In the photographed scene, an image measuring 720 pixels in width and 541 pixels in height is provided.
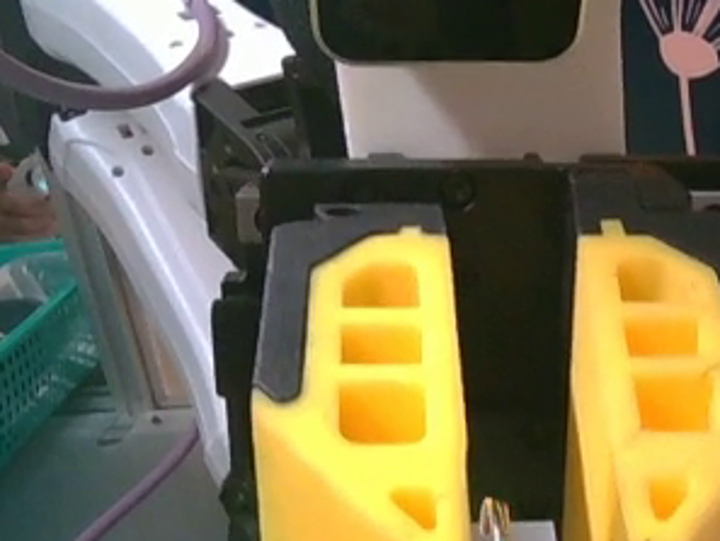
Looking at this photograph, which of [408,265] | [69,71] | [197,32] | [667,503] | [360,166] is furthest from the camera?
[69,71]

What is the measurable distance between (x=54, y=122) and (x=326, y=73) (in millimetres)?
254

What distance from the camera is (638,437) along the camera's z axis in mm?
108

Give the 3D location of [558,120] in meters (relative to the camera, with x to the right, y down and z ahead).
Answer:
(0.037, -0.028, 0.174)

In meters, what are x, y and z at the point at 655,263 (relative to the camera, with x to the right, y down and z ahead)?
(0.043, -0.001, 0.135)

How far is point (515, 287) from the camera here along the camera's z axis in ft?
0.538

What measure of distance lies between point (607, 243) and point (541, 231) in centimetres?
2.2

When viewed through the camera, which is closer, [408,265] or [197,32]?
[408,265]

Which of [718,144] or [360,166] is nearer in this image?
[360,166]

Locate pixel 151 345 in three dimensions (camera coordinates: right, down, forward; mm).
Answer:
(-168, 62, 814)

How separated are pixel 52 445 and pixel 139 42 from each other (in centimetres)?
51.0

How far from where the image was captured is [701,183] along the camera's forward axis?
17.1 cm

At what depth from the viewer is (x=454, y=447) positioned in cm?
10.8

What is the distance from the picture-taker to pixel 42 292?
891mm

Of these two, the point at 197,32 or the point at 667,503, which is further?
the point at 197,32

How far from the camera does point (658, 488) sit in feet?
0.338

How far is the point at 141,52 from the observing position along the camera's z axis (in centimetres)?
37.1

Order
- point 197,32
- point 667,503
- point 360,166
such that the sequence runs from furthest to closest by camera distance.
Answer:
point 197,32 > point 360,166 > point 667,503

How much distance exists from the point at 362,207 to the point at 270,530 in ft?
0.195

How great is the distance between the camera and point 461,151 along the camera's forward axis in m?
0.178

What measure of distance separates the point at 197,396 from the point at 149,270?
0.202 feet

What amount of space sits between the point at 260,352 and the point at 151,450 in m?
0.668

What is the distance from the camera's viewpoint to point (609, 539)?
102 millimetres
